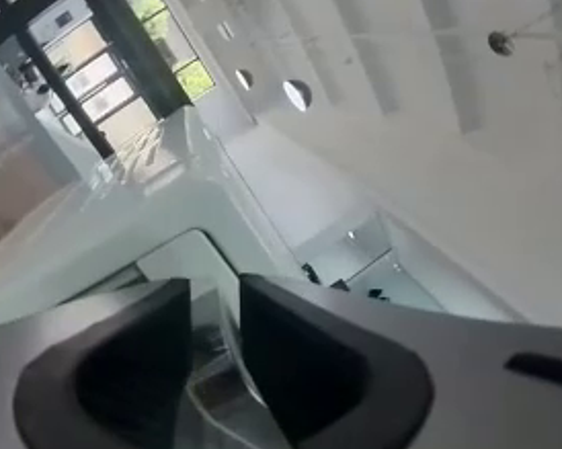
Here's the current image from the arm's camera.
**Need to know the nearer one: the surface at (497, 109) or the surface at (327, 91).**
the surface at (497, 109)

**Of the two, the surface at (294, 232) and the surface at (333, 89), which is closest to the camera?**
the surface at (294, 232)

**Judging from the image, how far is the surface at (333, 89) from the surface at (300, 60), in feet?**
2.8ft

**Estimate depth: the surface at (300, 60). Answer in feet.**
17.7ft

